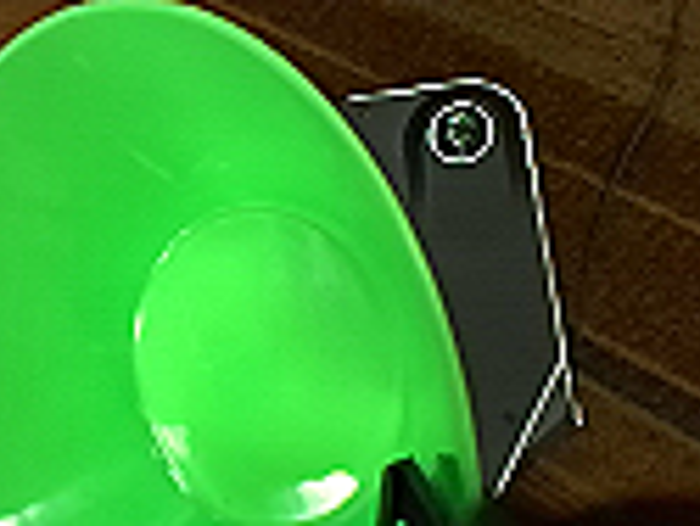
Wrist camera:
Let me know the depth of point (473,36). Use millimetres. 715 millimetres
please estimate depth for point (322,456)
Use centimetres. 16.3 centimetres
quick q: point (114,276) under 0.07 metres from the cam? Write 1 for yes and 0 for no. 0
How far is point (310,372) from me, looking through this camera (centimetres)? 16.2 centimetres
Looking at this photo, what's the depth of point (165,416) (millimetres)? 184 millimetres
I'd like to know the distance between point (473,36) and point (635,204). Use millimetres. 319 millimetres
